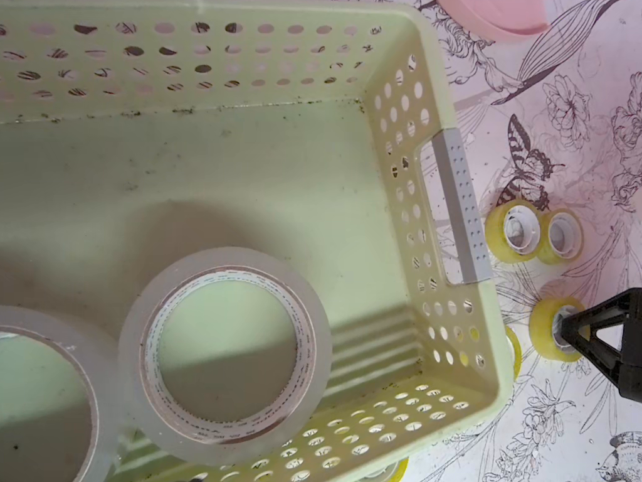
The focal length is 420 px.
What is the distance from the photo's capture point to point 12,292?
245mm

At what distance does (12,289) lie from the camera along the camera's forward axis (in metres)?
0.25

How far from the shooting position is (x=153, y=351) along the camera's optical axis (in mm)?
230

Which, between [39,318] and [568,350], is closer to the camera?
[39,318]

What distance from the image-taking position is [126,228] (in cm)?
26.1

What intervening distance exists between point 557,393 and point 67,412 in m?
0.33

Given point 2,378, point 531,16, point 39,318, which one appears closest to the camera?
point 39,318

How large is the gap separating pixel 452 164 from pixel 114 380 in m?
0.19

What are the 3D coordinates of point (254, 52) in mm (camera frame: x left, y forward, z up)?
(31, 239, 91)

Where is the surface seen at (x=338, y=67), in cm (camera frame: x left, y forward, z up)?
(-1.3, 26.6, 9.8)

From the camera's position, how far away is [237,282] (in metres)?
0.27

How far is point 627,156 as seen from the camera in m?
0.36

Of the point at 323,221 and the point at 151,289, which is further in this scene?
the point at 323,221

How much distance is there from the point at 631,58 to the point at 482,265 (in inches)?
13.35

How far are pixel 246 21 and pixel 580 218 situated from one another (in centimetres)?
30.0

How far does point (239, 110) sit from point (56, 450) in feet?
0.66

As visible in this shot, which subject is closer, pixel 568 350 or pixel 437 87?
pixel 437 87

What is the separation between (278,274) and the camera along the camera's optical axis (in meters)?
0.23

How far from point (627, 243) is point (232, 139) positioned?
1.150 ft

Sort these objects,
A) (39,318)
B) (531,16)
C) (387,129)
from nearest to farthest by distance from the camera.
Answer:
(39,318) → (387,129) → (531,16)

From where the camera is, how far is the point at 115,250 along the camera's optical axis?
258mm

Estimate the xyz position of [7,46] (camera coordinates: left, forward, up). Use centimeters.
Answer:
(12.7, 21.3, 7.5)

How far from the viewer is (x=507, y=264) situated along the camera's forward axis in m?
0.32
